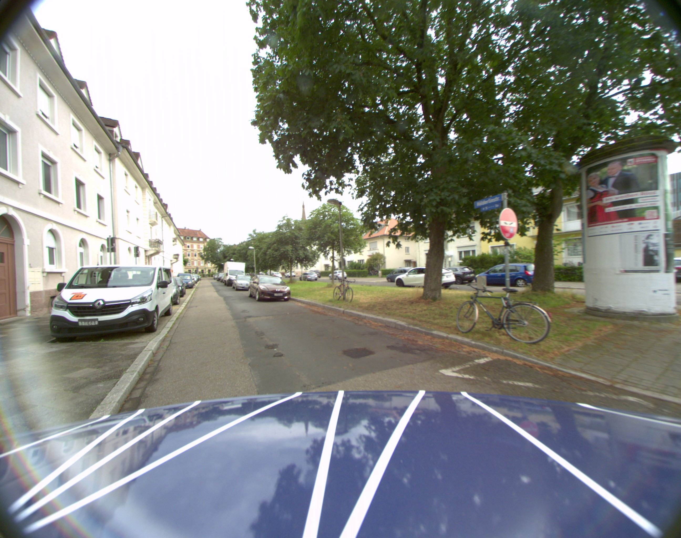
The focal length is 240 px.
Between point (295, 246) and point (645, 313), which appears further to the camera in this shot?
point (295, 246)

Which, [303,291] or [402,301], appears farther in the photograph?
[303,291]

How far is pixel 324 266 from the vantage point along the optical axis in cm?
6334

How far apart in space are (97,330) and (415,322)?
7718 mm

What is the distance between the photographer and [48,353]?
5145 mm

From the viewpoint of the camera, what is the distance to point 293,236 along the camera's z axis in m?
24.9

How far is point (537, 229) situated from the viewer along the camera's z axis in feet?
28.5

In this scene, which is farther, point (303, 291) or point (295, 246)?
point (295, 246)

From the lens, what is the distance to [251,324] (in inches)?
301

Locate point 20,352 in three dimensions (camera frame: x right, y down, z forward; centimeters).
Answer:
(-701, 176, 522)

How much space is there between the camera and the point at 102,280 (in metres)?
7.19

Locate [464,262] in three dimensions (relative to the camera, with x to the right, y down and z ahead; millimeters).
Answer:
(12789, -917, 25035)

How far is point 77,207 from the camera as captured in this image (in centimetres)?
1217

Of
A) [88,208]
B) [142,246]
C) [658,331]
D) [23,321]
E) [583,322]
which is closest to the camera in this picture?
[658,331]

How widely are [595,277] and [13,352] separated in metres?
13.4

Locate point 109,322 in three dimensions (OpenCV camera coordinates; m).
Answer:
(-5.42, 1.19, 5.58)

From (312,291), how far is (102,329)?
11947 millimetres

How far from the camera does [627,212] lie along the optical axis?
5250 mm

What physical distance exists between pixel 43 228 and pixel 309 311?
10878 mm

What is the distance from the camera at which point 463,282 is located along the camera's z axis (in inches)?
853

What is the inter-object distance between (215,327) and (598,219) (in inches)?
417

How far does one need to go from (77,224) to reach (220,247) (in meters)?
71.3

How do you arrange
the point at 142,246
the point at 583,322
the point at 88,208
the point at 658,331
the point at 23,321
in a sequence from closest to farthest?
the point at 658,331, the point at 583,322, the point at 23,321, the point at 88,208, the point at 142,246
